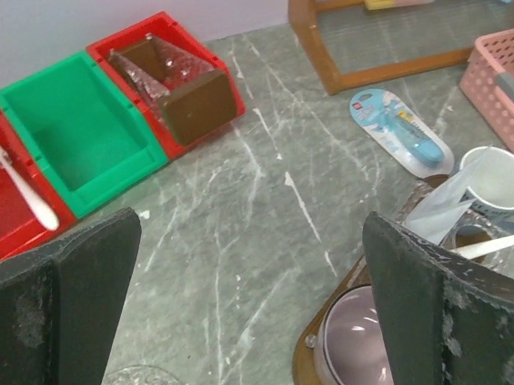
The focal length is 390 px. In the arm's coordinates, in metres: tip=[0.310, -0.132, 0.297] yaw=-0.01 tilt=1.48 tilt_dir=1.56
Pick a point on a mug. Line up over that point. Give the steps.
Mug: pixel (503, 185)
Spot straight below the gripper: (254, 349)
Offset right in the picture ≈ 0.245 m
Offset up in the picture ≈ 0.136 m
Picture right, in the arm's axes = (cos(yaw), sin(yaw)) = (cos(-0.01), sin(-0.01)) = (1.000, -0.010)
Picture up, in the arm's axes = (-sin(yaw), cos(yaw)) = (0.010, 1.000)
Move = offset right × picture right + offset up × picture up = 0.245 × (1.000, -0.010) + 0.136 × (0.010, 1.000) = (0.246, 0.134) m
Goal = tip + move = (0.310, -0.132) + (0.246, 0.134) = (0.556, 0.002) m
Length of the move = √(0.246² + 0.134²) = 0.280 m
Lined up to begin with (within 0.02 m)? 0.280 ≥ 0.02, so no
